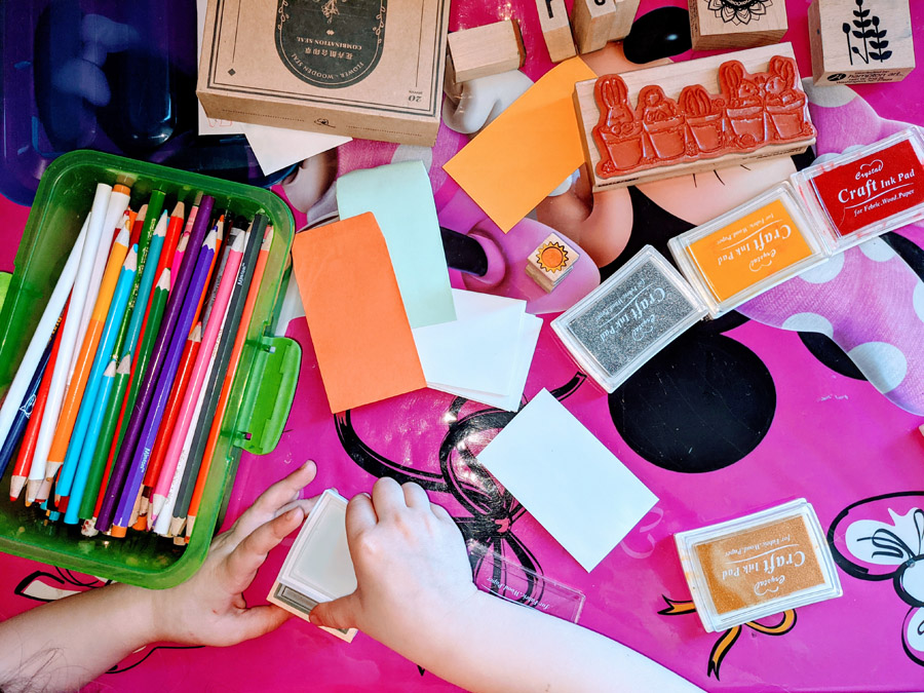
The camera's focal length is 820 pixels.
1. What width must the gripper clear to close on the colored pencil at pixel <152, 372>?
0.6cm.
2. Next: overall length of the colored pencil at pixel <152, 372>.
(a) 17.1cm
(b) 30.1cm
(a) 17.1cm
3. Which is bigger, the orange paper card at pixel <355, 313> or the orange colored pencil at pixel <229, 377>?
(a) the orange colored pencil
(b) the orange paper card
(a) the orange colored pencil
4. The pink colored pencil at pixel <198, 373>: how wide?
0.7cm.
